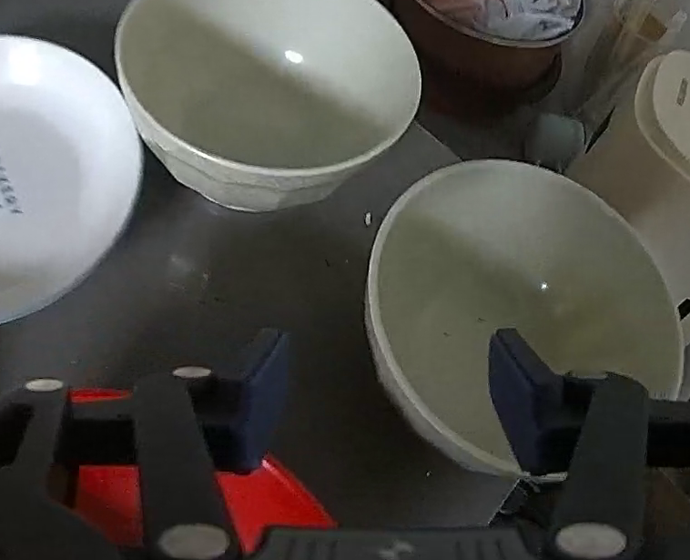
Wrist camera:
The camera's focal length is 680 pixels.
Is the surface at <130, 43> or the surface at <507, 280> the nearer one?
The nearer one is the surface at <130, 43>.

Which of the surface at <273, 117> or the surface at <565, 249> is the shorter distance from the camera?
The surface at <565, 249>, I think.

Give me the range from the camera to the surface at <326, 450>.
The depth is 30.8 cm.

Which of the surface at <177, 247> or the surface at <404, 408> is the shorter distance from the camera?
The surface at <404, 408> is closer to the camera.

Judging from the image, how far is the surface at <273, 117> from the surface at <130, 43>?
Looks like 11.0 cm.

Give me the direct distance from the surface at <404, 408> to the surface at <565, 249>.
Roughly 13.3 cm.

